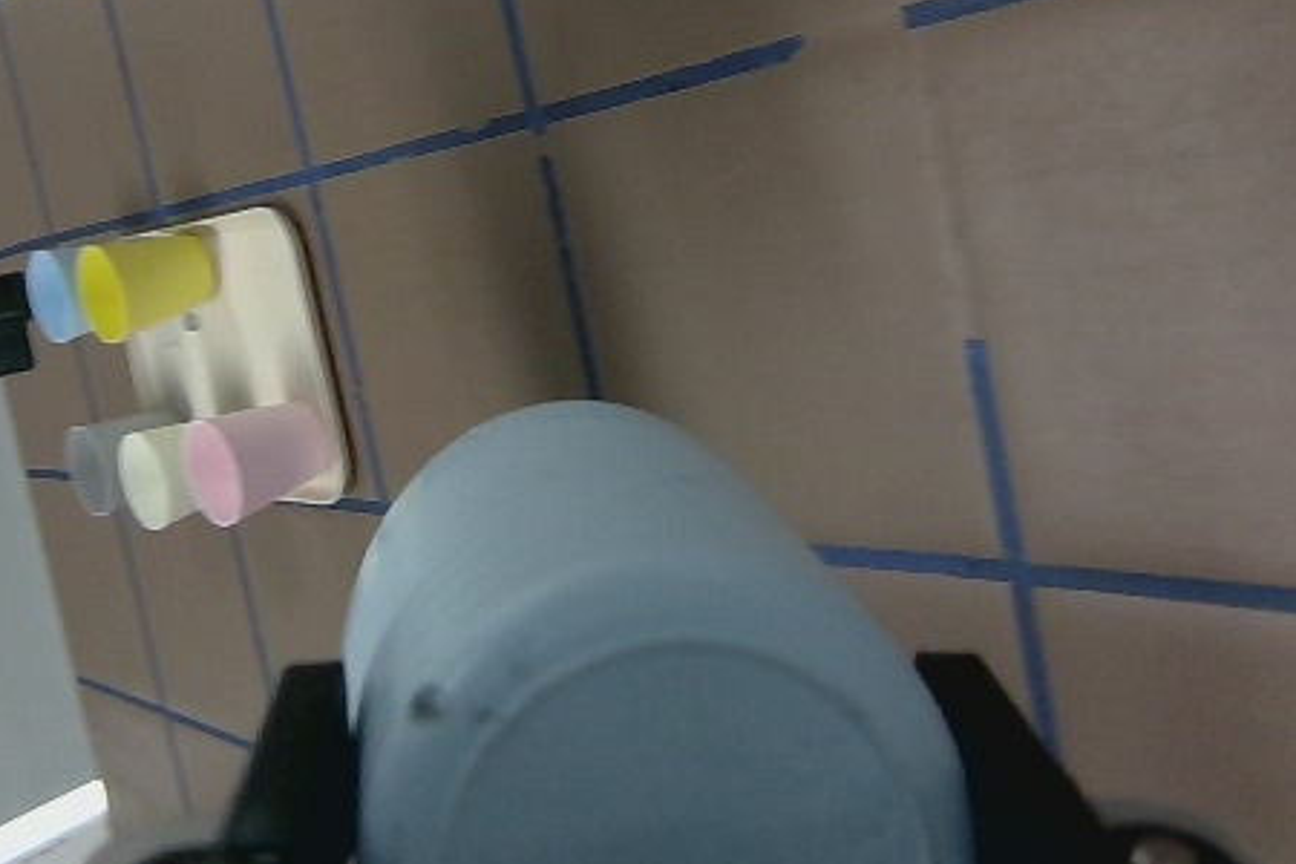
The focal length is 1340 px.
Do you know how wide the cup near 136,283 is?
(a) 0.063m
(b) 0.039m
Answer:
a
Let me know the length of the cup near 136,283.
(a) 0.260m
(b) 0.167m
(c) 0.108m
(d) 0.404m
Answer:
c
How far back from the lens is the cup near 136,283?
(a) 0.995m
(b) 2.915m
(c) 0.581m
(d) 1.703m
Answer:
a
